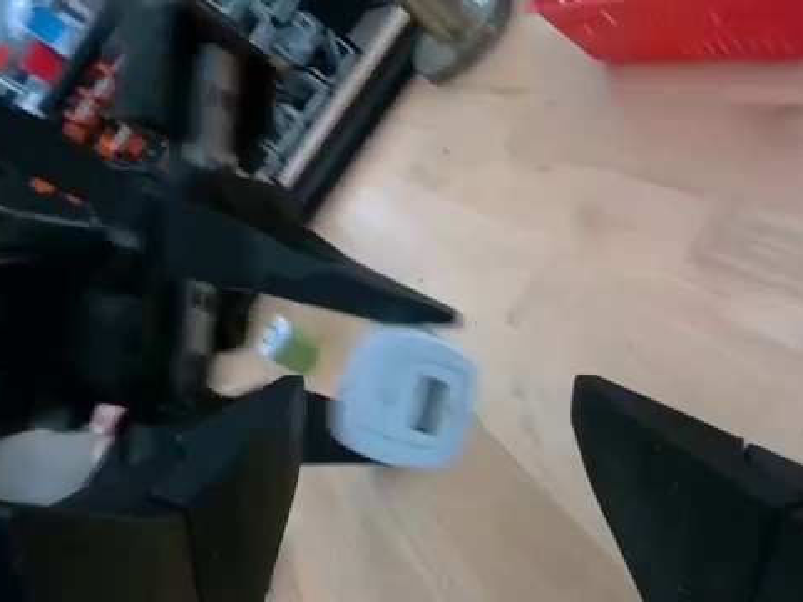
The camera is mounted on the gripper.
What is the fingertip distance to the charger? Roughly 0.011m.
